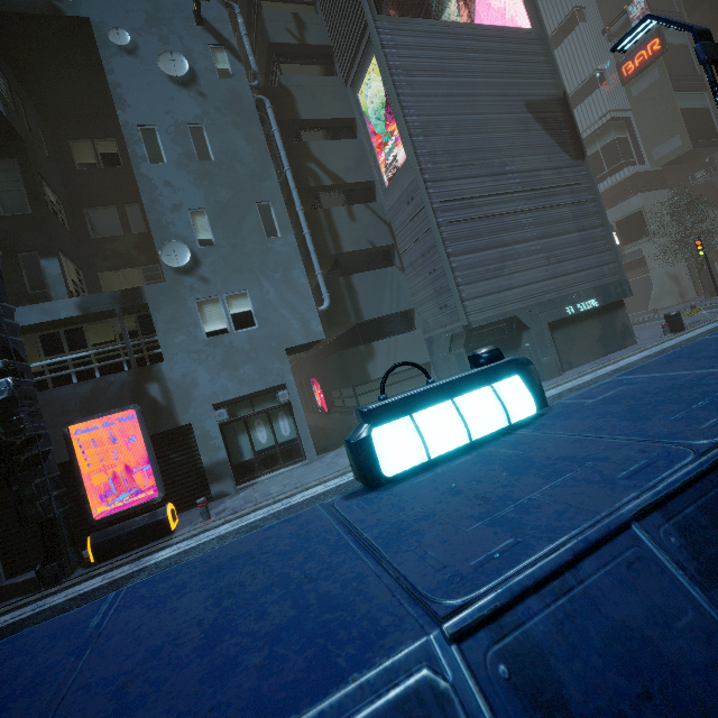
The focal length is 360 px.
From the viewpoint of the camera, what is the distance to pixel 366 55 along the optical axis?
1445 cm

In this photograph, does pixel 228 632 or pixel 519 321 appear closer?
pixel 228 632

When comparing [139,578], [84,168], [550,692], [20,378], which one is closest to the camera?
[550,692]

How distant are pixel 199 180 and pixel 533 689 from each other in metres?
14.4

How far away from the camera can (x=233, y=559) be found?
1558mm

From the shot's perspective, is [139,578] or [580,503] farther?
[139,578]

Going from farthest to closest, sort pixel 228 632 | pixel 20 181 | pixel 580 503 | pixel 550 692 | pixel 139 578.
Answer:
pixel 20 181 → pixel 139 578 → pixel 580 503 → pixel 228 632 → pixel 550 692

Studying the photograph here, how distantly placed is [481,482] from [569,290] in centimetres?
1631

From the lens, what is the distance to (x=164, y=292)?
11.3m

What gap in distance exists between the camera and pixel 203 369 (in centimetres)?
1141

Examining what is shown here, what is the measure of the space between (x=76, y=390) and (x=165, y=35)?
12.3m

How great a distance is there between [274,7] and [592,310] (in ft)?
64.5

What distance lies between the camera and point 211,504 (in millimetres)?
10750

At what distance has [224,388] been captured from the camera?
1155 cm

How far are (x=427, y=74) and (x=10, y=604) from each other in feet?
66.4

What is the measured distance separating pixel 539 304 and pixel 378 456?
1474 centimetres

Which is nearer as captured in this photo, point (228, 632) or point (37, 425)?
point (228, 632)

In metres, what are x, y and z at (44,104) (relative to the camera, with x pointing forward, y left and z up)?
(14.02, 12.29, 9.92)

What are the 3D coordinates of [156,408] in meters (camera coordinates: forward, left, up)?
(10.83, 6.11, -1.51)

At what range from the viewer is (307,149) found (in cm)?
1525

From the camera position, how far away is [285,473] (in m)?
11.8

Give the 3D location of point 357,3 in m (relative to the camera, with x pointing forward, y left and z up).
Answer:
(13.77, 0.06, 13.62)

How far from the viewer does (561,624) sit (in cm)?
86
